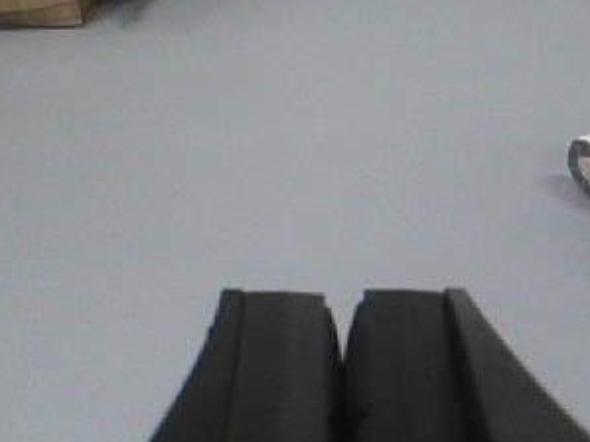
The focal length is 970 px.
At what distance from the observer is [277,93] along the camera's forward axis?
188.7cm

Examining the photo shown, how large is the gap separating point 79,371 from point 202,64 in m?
0.829

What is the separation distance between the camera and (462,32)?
2086 mm

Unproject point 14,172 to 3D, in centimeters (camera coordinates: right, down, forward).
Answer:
(-47.0, -8.3, 168.1)

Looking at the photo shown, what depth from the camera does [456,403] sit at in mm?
111

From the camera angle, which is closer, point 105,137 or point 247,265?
point 247,265

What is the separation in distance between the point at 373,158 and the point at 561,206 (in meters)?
0.328

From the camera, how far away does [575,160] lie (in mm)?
1583

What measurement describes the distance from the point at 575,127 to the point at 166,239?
78.5cm

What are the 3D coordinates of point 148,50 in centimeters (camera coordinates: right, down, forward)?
(-30.3, -35.4, 202.3)

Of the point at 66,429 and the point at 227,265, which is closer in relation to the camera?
the point at 66,429

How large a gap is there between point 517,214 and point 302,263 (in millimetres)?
369

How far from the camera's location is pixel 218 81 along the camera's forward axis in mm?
1921

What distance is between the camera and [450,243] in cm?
153.1

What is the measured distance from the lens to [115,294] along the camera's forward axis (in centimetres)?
144.5

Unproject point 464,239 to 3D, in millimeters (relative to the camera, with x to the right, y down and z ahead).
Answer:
(265, 29, 1535)

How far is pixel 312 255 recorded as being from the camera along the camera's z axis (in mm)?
1508

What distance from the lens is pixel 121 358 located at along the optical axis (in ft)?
4.428

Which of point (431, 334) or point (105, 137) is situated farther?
point (105, 137)

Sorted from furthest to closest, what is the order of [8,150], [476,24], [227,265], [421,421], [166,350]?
1. [476,24]
2. [8,150]
3. [227,265]
4. [166,350]
5. [421,421]

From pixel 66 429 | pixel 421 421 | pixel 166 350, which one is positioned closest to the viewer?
pixel 421 421

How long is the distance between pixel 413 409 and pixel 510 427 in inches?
0.52

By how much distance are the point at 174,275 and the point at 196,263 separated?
3.9cm
